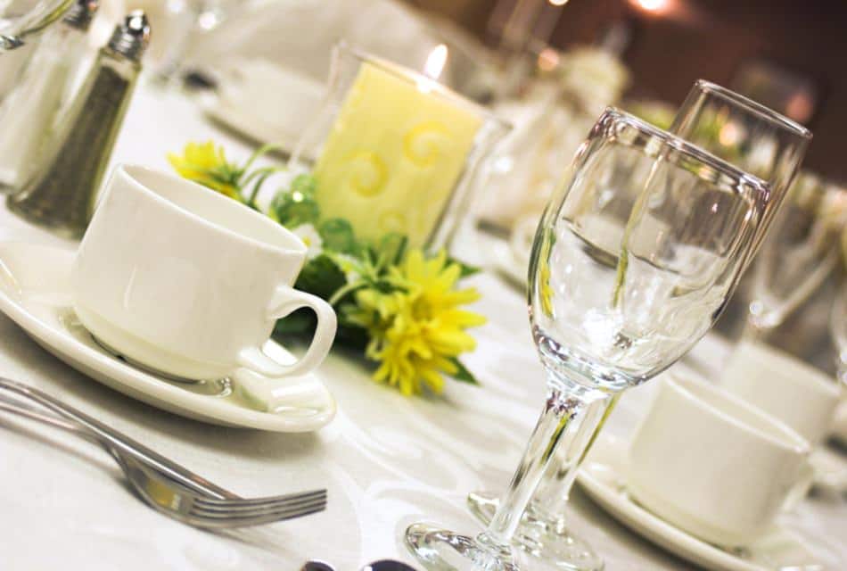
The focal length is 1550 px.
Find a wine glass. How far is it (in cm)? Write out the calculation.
Pixel: (744, 138)
Opposite edges: (688, 92), (792, 179)
Apparent size = √((792 - 688)² + (179 - 92)²) = 136 px
Actual size ≈ 5.7 cm
Depth = focal length × actual size / apparent size = 1550 × 5.7 / 136 = 65.0 cm
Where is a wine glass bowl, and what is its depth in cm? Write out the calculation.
Pixel: (637, 259)
Opposite edges: (567, 374), (701, 152)
Apparent size = √((701 - 567)² + (374 - 152)²) = 259 px
Actual size ≈ 9.4 cm
Depth = focal length × actual size / apparent size = 1550 × 9.4 / 259 = 56.3 cm
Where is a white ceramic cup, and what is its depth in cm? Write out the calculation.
Pixel: (190, 279)
Opposite edges: (86, 231), (331, 345)
Apparent size = √((331 - 86)² + (345 - 231)²) = 270 px
Actual size ≈ 9.7 cm
Depth = focal length × actual size / apparent size = 1550 × 9.7 / 270 = 55.7 cm
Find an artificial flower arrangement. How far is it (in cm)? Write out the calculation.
Pixel: (360, 277)
Opposite edges: (189, 144), (475, 379)
Apparent size = √((475 - 189)² + (379 - 144)²) = 370 px
Actual size ≈ 16.7 cm
Depth = focal length × actual size / apparent size = 1550 × 16.7 / 370 = 70.0 cm
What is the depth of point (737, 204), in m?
0.56
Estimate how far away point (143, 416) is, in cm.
55.7
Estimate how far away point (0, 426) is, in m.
0.51
